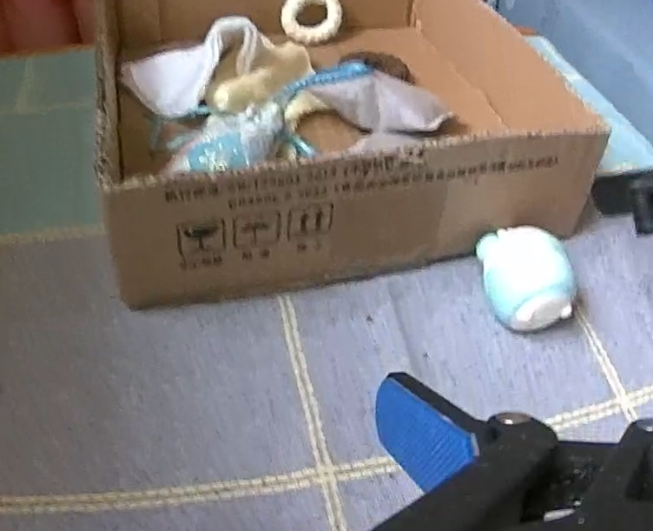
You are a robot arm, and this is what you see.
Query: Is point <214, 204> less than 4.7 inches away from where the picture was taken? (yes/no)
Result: No.
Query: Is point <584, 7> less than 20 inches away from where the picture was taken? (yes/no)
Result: No.
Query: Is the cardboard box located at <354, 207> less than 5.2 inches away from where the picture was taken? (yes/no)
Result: No.
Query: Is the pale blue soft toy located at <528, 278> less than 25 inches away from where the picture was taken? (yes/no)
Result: Yes.
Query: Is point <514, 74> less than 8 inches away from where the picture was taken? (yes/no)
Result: No.
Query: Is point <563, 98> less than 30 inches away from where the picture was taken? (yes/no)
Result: Yes.
